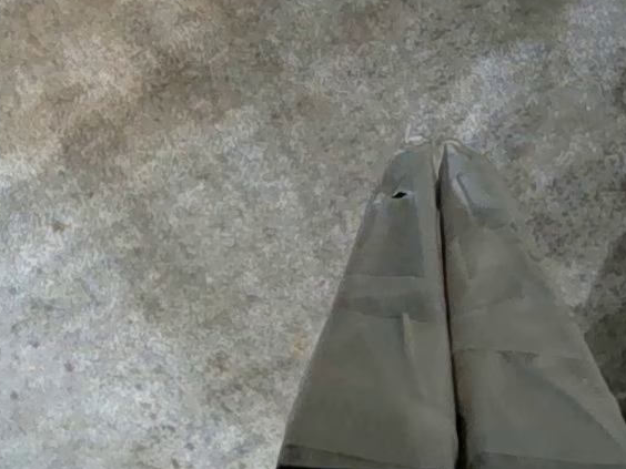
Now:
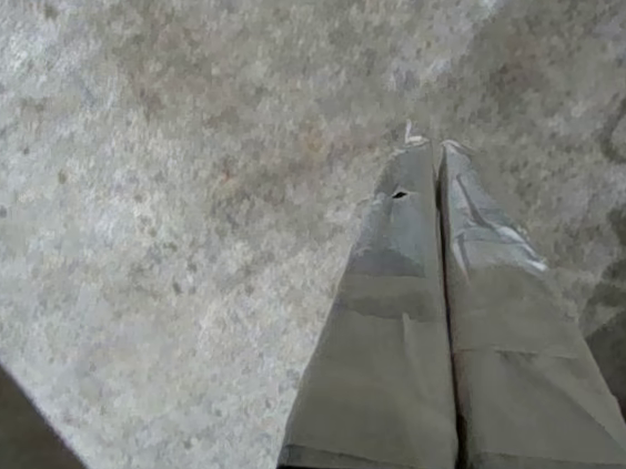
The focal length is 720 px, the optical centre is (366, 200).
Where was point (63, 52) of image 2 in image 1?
[69, 261]
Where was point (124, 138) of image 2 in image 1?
[126, 335]
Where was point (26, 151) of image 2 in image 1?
[35, 344]
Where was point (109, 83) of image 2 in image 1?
[111, 288]
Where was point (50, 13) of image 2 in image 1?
[57, 227]
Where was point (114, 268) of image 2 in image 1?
[117, 446]
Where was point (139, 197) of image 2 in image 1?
[140, 386]
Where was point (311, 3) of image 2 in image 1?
[297, 224]
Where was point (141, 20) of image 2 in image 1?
[141, 235]
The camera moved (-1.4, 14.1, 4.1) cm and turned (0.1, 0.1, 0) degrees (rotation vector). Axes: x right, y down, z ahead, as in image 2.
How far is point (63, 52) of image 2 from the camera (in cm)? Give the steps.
Same point in image 1: (69, 261)
Lens distortion: small
Corrected for the turn = (69, 261) rotated by (-0.1, -0.1, 0) degrees = (67, 262)
Shift in y = 262 - 52 = 210 px
Pixels from centre = 262 - 200 = 62 px
Depth = (focal length · move down - pixels from centre · move ahead) / shift = (720 · 14.1 - 62 · 4.1) / 210 = (10152 - 254.2) / 210 = 9897.8 / 210 = 47.1 cm
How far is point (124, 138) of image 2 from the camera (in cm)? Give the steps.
Same point in image 1: (126, 335)
Lens distortion: small
Corrected for the turn = (126, 335) rotated by (-0.1, -0.1, 0) degrees = (125, 336)
Shift in y = 336 - 138 = 198 px
Pixels from centre = 336 - 200 = 136 px
Depth = (focal length · move down - pixels from centre · move ahead) / shift = (720 · 14.1 - 136 · 4.1) / 198 = (10152 - 557.6) / 198 = 9594.4 / 198 = 48.5 cm
